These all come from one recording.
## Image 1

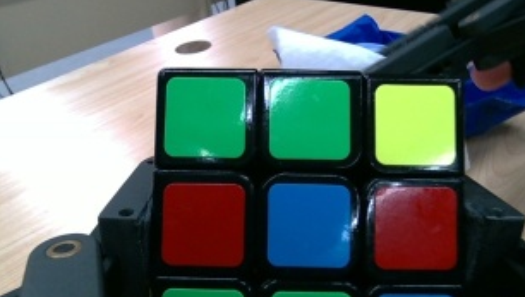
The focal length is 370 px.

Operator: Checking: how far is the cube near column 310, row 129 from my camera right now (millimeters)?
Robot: 73 millimetres
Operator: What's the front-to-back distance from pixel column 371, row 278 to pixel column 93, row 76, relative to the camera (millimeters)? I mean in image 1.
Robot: 383 millimetres
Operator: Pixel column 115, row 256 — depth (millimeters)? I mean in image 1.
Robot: 73 millimetres
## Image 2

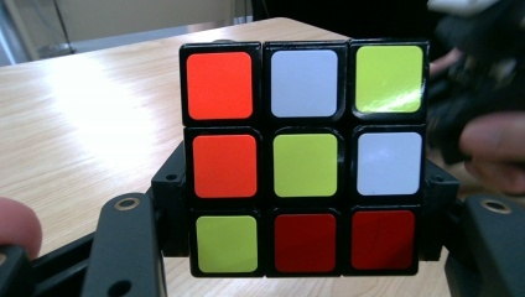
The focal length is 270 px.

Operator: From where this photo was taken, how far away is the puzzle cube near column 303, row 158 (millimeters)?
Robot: 68 millimetres
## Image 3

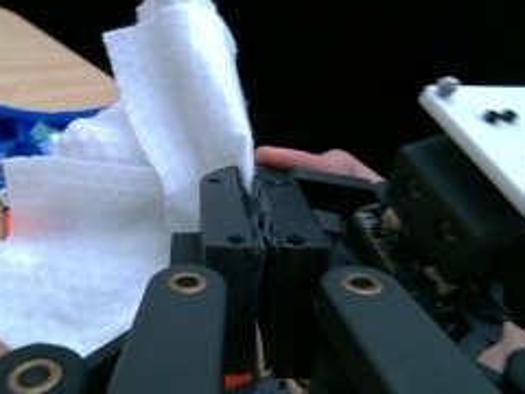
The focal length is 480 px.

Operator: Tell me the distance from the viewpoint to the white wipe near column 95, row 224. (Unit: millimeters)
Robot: 176 millimetres
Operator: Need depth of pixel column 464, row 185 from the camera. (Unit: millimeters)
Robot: 155 millimetres
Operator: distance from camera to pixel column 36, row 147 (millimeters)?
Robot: 310 millimetres
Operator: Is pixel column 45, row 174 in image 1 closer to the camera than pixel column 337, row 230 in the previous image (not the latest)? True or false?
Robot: false
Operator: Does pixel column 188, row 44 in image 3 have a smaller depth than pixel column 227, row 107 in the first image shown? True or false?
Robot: false
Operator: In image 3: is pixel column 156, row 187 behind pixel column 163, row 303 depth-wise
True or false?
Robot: true
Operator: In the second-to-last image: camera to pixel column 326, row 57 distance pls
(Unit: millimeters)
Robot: 65 millimetres
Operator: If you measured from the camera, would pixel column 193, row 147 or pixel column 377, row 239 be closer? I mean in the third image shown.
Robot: pixel column 193, row 147
